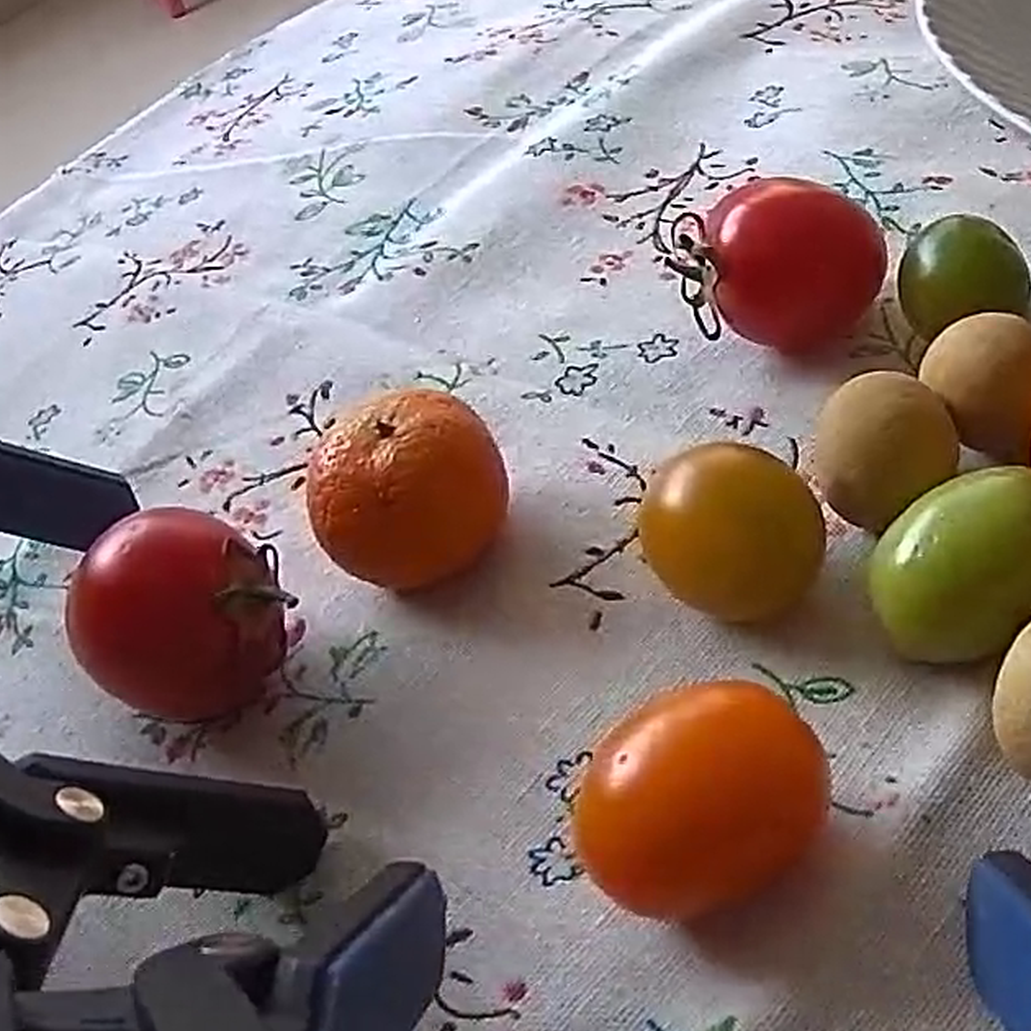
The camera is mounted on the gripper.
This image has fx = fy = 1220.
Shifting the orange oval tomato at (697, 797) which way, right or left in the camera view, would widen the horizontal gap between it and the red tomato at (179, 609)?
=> right
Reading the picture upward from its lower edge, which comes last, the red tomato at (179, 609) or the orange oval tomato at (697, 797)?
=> the red tomato
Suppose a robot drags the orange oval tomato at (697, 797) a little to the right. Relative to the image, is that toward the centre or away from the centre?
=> away from the centre
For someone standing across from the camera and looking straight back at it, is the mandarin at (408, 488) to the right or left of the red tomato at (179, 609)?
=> left
